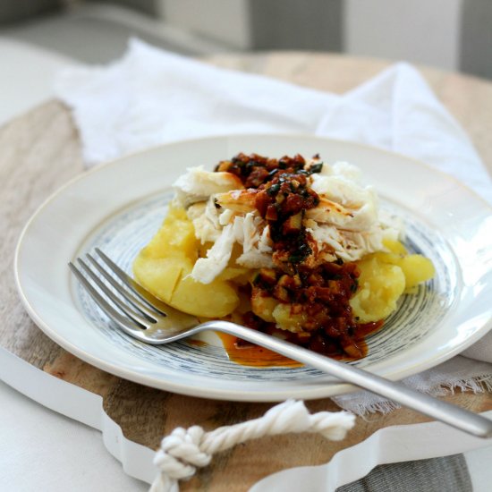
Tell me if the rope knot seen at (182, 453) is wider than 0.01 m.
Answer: Yes.
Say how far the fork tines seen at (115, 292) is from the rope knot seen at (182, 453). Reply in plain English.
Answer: Straight-line distance, the fork tines seen at (115, 292) to the rope knot seen at (182, 453): 0.140 m.
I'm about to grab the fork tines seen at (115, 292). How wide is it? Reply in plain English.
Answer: The fork tines seen at (115, 292) is roughly 0.023 m across.
